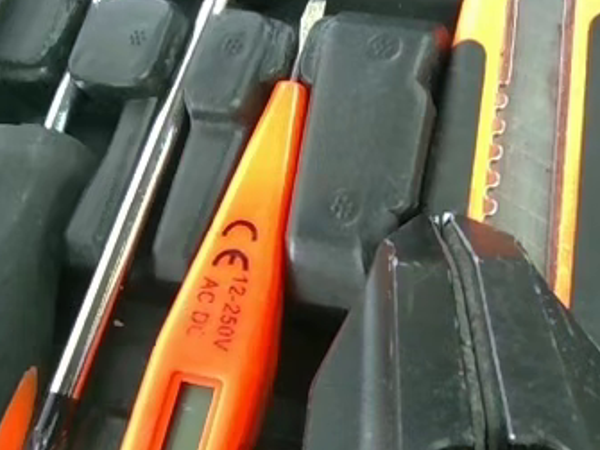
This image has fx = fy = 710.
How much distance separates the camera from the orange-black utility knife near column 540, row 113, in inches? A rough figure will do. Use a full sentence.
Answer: The z-distance from the camera to the orange-black utility knife near column 540, row 113 is 4 inches.
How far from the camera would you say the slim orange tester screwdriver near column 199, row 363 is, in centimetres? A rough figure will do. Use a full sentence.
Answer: The slim orange tester screwdriver near column 199, row 363 is at a depth of 10 centimetres.
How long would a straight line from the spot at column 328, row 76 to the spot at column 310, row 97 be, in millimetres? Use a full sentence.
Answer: The distance separating the spot at column 328, row 76 and the spot at column 310, row 97 is roughly 5 millimetres.
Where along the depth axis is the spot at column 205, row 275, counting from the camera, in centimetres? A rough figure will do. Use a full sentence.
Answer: Measured from the camera, the spot at column 205, row 275 is 11 centimetres away.
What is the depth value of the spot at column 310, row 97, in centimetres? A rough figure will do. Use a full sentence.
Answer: The spot at column 310, row 97 lies at roughly 11 centimetres from the camera.
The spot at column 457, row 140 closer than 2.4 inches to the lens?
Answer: No
